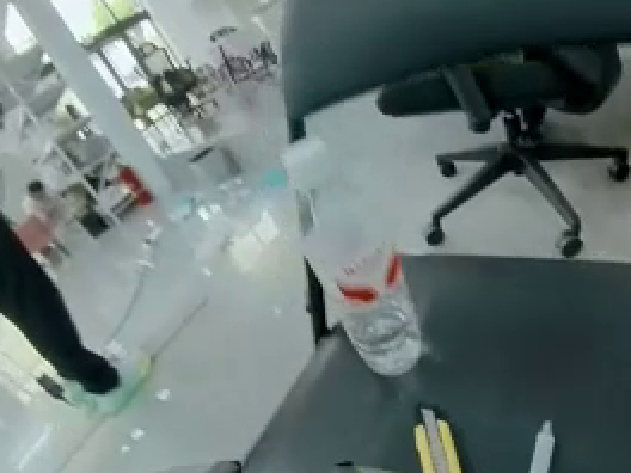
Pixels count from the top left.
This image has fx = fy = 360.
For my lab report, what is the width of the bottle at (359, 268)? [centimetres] I'd put it at 6 centimetres.
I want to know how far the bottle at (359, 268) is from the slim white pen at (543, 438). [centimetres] 20 centimetres or so.
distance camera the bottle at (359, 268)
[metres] Close to 0.26 metres.
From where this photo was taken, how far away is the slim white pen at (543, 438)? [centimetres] Close to 23 centimetres.
